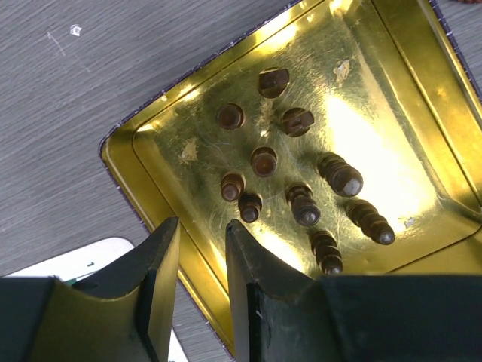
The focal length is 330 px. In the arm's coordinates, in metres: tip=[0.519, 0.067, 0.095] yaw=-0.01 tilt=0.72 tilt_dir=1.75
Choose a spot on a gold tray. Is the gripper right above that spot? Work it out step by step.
Gold tray: pixel (380, 83)
Going straight down, the gripper lands at: (219, 194)
Offset right in the image ≈ 0.095 m
Offset up in the image ≈ 0.070 m
Image right, in the arm's axes = (cos(yaw), sin(yaw)) = (cos(-0.01), sin(-0.01)) = (1.000, -0.010)
Image up, in the arm's axes = (-sin(yaw), cos(yaw)) = (0.010, 1.000)
Move = offset right · image right + offset up · image up = 0.095 · (1.000, -0.010) + 0.070 · (0.010, 1.000) = (0.096, 0.069) m
New position = tip + move = (0.519, 0.067) + (0.096, 0.069) = (0.615, 0.136) m
Length of the move = √(0.096² + 0.069²) = 0.118 m
Lined up (within 0.02 m)? 0.118 ≥ 0.02, so no
